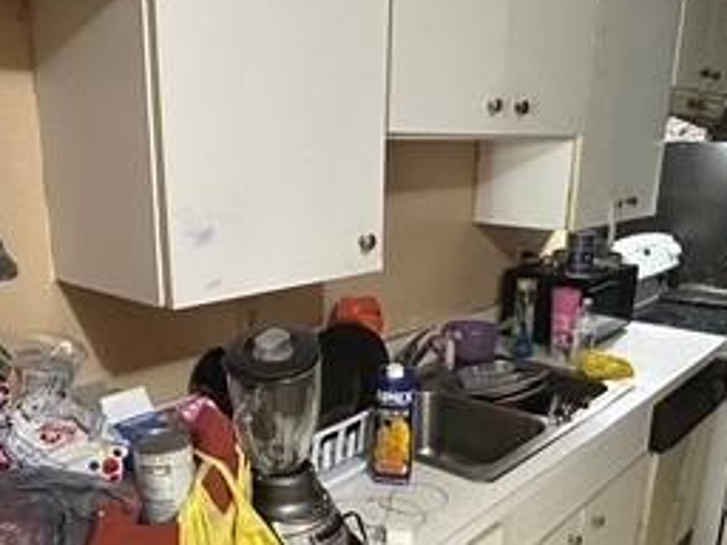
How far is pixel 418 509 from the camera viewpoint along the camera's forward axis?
1.21 m

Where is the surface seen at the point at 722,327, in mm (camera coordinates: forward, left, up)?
(2497, -1210, -205)

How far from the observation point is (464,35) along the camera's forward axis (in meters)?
1.43

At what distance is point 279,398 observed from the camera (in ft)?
3.49

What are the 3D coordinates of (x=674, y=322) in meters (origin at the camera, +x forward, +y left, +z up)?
(2.57, -1.08, -0.19)

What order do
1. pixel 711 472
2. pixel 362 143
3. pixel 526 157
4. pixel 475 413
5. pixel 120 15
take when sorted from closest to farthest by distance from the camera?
pixel 120 15
pixel 362 143
pixel 475 413
pixel 526 157
pixel 711 472

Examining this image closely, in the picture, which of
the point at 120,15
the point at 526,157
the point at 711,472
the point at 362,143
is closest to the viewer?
the point at 120,15

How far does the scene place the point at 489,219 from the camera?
2.05 m

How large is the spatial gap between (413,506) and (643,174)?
142 centimetres

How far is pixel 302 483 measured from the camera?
1049 millimetres

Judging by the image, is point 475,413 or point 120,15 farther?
point 475,413

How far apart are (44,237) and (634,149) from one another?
1620mm

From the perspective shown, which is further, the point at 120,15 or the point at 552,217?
the point at 552,217

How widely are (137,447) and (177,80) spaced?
0.47m

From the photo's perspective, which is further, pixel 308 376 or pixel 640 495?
pixel 640 495

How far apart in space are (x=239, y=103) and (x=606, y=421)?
42.6 inches

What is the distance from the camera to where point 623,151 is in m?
2.09

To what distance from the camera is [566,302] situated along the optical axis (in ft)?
6.72

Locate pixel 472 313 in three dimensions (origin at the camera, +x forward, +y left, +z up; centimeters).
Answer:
(217, -32, -14)

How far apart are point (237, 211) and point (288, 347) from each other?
0.21 metres

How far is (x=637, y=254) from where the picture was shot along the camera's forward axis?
2.87m

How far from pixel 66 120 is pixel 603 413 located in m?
1.26

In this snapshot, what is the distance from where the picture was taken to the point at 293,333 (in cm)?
109
